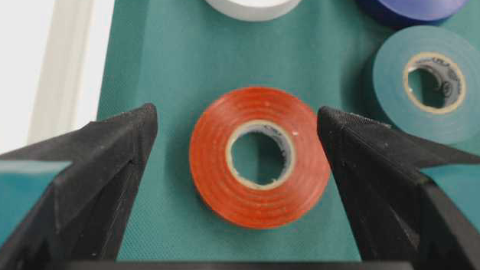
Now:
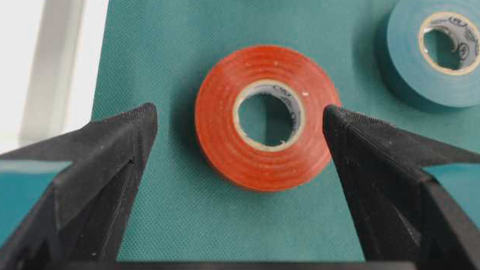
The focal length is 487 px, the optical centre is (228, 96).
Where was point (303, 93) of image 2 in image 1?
[293, 132]
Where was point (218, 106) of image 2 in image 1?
[211, 145]
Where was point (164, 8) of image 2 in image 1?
[160, 50]
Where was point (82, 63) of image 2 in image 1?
[81, 106]
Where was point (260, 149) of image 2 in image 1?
[252, 188]
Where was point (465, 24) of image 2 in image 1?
[448, 64]
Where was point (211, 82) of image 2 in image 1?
[205, 122]
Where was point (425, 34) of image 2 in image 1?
[409, 73]
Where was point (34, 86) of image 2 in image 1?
[34, 126]
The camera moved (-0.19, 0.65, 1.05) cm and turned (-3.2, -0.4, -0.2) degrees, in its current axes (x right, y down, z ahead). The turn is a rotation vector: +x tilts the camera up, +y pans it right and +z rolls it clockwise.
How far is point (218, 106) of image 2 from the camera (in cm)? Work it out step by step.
Same point in image 1: (211, 145)
Lens distortion: small
With the camera's turn undone = (211, 145) rotated by (3.2, 0.4, 0.2) degrees = (214, 118)
Shift in y = 118 - 106 = 12 px
Pixels from centre = 118 - 96 = 22 px
Depth = (focal length · move down - pixels from centre · move ahead) / shift = (487 · 0.65 - 22 · 1.05) / 12 = (316.55 - 23.1) / 12 = 293.45 / 12 = 24.5 cm
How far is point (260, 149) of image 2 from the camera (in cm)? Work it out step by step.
Same point in image 1: (252, 188)
Lens distortion: small
With the camera's turn undone = (252, 188) rotated by (3.2, 0.4, 0.2) degrees = (255, 160)
Shift in y = 160 - 149 = 11 px
Pixels from centre = 160 - 96 = 64 px
Depth = (focal length · move down - pixels from centre · move ahead) / shift = (487 · 0.65 - 64 · 1.05) / 11 = (316.55 - 67.2) / 11 = 249.35 / 11 = 22.7 cm
